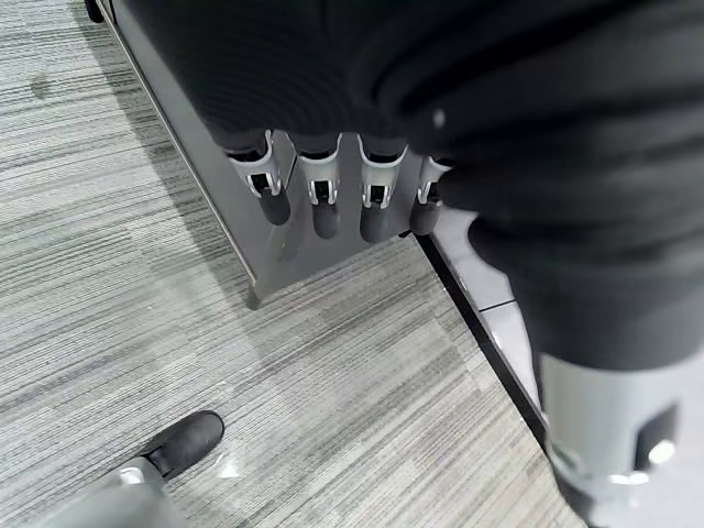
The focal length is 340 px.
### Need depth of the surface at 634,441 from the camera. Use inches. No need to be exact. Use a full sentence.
The surface at 634,441 appears at a camera distance of 3in.

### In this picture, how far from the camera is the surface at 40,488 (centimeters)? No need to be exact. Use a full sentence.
Seen from the camera, the surface at 40,488 lies at a depth of 47cm.

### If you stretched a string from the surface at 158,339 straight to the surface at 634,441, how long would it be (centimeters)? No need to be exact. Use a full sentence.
The Euclidean distance from the surface at 158,339 to the surface at 634,441 measures 64cm.

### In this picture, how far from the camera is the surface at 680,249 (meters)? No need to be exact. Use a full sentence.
The surface at 680,249 is at a depth of 0.06m.

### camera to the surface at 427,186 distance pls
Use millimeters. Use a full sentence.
The z-distance from the camera to the surface at 427,186 is 133mm.

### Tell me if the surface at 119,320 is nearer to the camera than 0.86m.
yes

